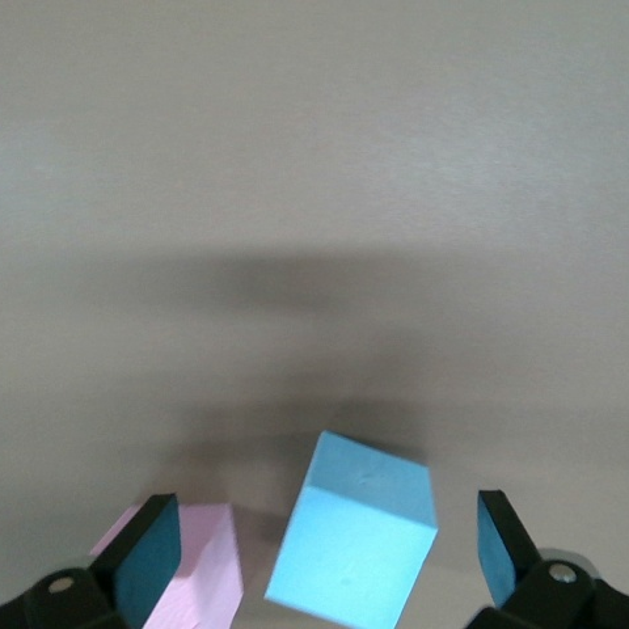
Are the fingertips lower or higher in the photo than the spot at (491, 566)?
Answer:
In the photo, the fingertips appear higher than the spot at (491, 566).
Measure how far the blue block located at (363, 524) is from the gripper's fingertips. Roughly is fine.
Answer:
About 7 centimetres from the blue block located at (363, 524).
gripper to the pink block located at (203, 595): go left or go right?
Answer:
Left, judging by the image.
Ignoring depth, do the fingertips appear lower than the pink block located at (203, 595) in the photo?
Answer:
No.
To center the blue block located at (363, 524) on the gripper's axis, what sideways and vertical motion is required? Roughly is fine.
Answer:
To center the blue block located at (363, 524) on the tool axis, the gripper moves 1 centimetre right and 4 centimetres down.
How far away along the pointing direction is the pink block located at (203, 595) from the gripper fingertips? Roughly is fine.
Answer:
That'd be 7 centimetres.
